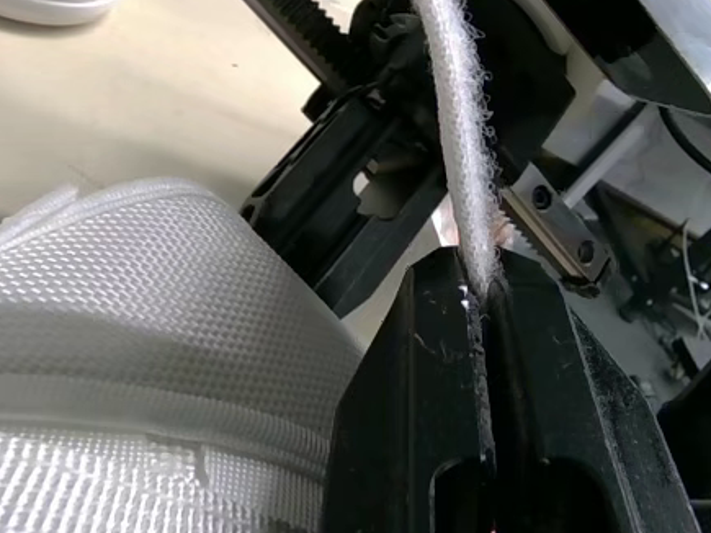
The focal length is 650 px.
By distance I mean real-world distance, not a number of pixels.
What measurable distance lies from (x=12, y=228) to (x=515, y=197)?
97mm

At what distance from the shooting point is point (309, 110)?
0.17m

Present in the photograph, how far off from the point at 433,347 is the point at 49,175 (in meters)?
0.16

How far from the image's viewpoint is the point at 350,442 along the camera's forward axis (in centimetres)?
6.1

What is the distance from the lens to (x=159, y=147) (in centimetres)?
22.5

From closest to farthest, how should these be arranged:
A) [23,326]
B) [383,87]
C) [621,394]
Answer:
[621,394] < [23,326] < [383,87]

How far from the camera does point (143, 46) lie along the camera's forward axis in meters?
0.26

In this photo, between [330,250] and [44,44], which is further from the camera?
[44,44]

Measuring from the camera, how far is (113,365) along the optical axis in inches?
3.38

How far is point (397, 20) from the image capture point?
137mm

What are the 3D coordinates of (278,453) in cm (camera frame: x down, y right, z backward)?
(2.3, -0.9, -8.3)

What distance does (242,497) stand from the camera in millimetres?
77

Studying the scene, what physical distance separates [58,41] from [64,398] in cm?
19.7

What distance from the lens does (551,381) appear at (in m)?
0.06

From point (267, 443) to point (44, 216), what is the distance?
0.181ft

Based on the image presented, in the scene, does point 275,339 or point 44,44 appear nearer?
point 275,339

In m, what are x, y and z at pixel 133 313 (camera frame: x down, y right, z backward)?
(0.006, -0.030, -0.091)

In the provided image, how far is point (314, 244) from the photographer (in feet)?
0.43

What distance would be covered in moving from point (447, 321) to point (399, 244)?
6.8cm

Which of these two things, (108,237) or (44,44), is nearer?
(108,237)

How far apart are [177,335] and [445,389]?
4.4cm

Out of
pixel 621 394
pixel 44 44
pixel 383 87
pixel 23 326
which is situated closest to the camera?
pixel 621 394

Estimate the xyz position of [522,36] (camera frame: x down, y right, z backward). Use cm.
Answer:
(-4.8, 3.5, -12.7)
